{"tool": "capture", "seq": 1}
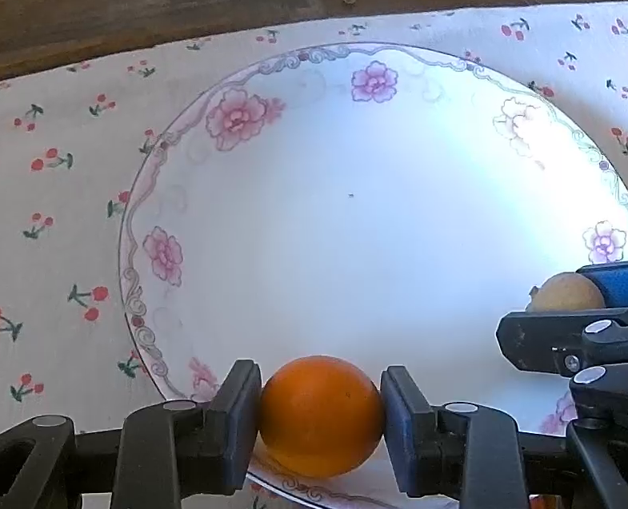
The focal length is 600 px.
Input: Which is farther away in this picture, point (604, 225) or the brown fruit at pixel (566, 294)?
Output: Point (604, 225).
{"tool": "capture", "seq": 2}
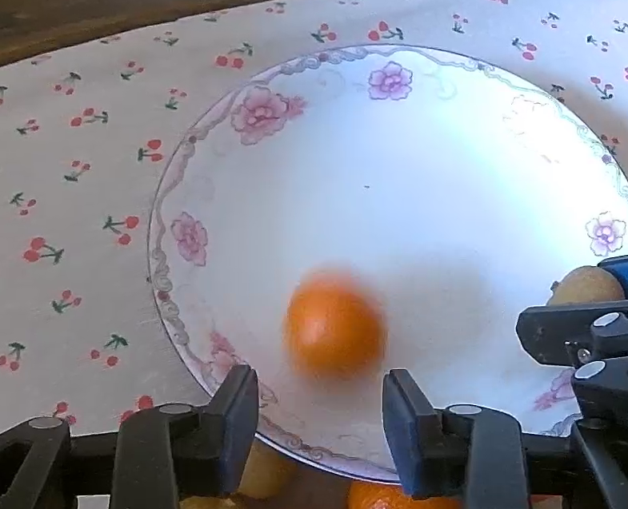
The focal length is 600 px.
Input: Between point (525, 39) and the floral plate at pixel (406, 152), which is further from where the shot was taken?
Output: Point (525, 39).
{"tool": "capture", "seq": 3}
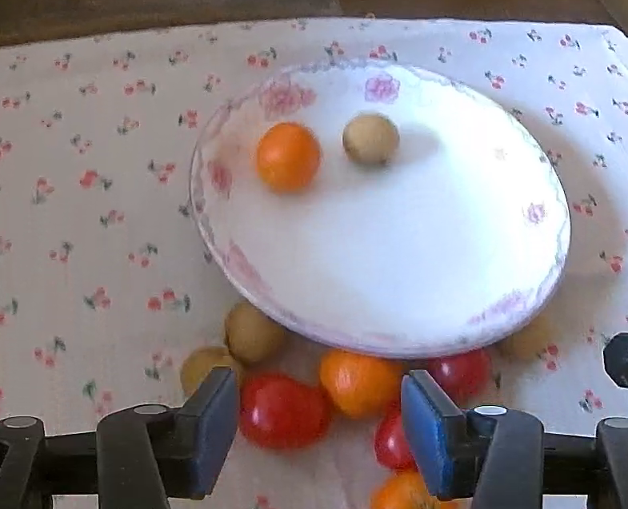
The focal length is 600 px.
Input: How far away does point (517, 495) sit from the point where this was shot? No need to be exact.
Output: 0.07 m.
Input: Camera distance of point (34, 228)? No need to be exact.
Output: 0.28 m.
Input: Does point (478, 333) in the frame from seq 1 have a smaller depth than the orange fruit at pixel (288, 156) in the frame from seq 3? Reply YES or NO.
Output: YES.
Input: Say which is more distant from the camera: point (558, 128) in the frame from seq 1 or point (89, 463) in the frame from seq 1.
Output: Point (558, 128) in the frame from seq 1.
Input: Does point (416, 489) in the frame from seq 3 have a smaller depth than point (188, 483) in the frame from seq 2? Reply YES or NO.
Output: NO.
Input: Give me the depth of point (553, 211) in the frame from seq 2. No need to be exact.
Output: 0.23 m.
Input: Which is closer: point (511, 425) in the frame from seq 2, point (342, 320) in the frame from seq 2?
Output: Point (511, 425) in the frame from seq 2.
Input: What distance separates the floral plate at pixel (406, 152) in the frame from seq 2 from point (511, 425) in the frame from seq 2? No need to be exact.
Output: 0.18 m.
